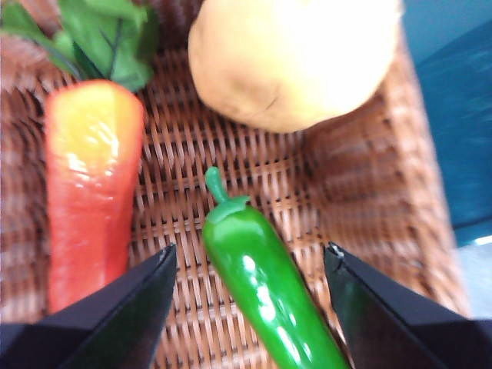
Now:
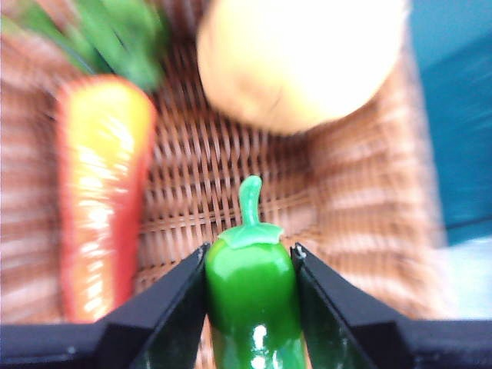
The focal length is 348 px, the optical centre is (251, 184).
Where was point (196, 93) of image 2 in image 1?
[189, 94]
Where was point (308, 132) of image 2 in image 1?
[306, 131]
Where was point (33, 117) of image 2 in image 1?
[22, 123]
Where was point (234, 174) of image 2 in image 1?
[231, 176]
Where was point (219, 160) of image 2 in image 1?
[214, 161]
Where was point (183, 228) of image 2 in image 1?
[177, 235]
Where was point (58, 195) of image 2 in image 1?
[46, 202]
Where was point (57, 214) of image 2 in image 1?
[44, 221]
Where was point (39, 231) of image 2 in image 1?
[26, 242]
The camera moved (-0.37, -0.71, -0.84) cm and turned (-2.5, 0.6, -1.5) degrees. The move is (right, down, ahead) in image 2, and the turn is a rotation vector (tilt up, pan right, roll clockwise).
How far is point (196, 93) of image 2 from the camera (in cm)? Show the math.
Match in image 1: (189, 94)
Lens distortion: small
With the camera's turn undone = (189, 94) rotated by (2.5, -0.6, 1.5) degrees = (187, 76)
Parallax in y = 76 − 93 = -17 px
Pixels from centre = 76 − 184 = -108 px
Depth = (focal length × move down − pixels from centre × move ahead) ÷ parallax = (348 × (-0.71) − (-108) × (-0.84)) ÷ (-17) = (-247.08 − 90.72) ÷ (-17) = -337.8 ÷ (-17) = 19.9 cm
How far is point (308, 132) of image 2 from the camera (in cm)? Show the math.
Match in image 1: (306, 131)
Lens distortion: small
With the camera's turn undone = (306, 131) rotated by (2.5, -0.6, 1.5) degrees = (304, 117)
Parallax in y = 117 − 132 = -15 px
Pixels from centre = 117 − 184 = -67 px
Depth = (focal length × move down − pixels from centre × move ahead) ÷ parallax = (348 × (-0.71) − (-67) × (-0.84)) ÷ (-15) = (-247.08 − 56.28) ÷ (-15) = -303.36 ÷ (-15) = 20.2 cm
